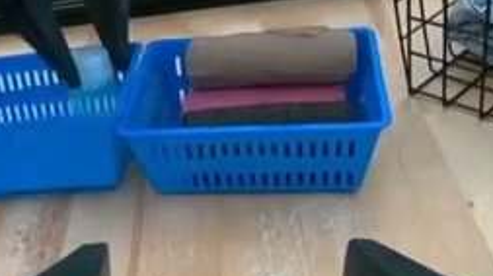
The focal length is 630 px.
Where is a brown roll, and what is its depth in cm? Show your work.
Location: (293, 57)
Opposite edges: (185, 61), (355, 53)
Size in the image = √((355 - 185)² + (61 - 53)²) = 170 px
Real size ≈ 10.6 cm
Distance from the camera = focal length × real size / size in the image = 630 × 10.6 / 170 = 39.3 cm
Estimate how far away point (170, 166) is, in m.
0.375
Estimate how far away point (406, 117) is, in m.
0.423
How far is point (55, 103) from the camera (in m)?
0.469
